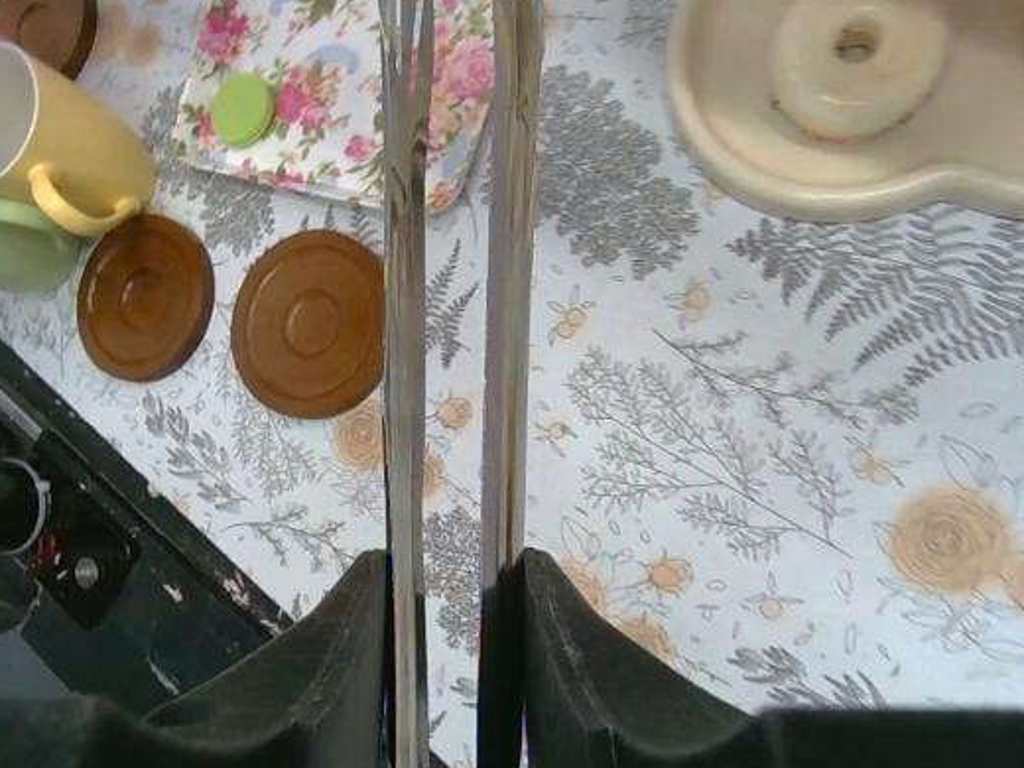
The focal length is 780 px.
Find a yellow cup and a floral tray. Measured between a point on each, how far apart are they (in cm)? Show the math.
Yellow cup: at (20, 132), depth ~ 43.6 cm
Floral tray: at (304, 36), depth ~ 47.0 cm
Gap in the image plane ~ 17.1 cm
Depth gap = 47.0 - 43.6 = 3.4 cm
Straight-line distance = sqrt(gap in the image plane**2 + depth gap**2) = sqrt(17.1**2 + 3.4**2) = 17.4 cm
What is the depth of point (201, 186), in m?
0.499
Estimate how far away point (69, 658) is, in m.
0.521
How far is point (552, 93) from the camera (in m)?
0.408
